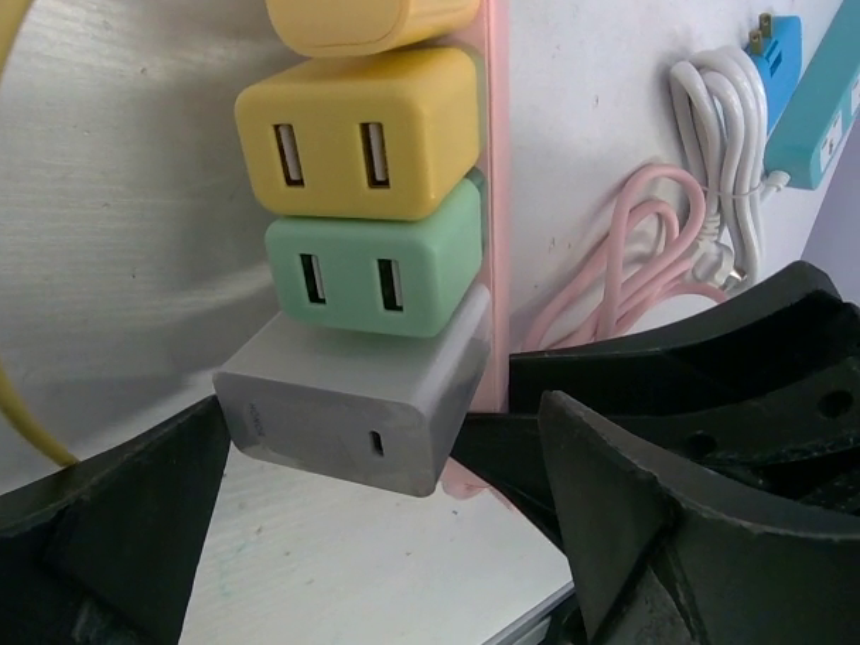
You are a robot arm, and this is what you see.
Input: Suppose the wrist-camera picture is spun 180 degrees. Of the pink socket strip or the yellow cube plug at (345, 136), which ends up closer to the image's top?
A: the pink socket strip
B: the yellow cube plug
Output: B
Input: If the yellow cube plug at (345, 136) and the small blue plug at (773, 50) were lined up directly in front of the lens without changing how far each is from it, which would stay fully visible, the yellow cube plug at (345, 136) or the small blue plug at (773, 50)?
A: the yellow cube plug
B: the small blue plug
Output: A
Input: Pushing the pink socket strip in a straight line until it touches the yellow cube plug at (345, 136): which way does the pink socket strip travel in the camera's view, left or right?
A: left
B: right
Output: A
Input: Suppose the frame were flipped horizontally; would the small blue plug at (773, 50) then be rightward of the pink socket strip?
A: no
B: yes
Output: A
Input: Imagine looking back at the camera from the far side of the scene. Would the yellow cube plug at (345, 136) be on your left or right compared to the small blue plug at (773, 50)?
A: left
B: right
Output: B
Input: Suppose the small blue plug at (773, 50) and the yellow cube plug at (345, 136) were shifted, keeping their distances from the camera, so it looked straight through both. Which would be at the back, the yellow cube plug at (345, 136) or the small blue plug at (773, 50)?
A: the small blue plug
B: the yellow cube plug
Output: A
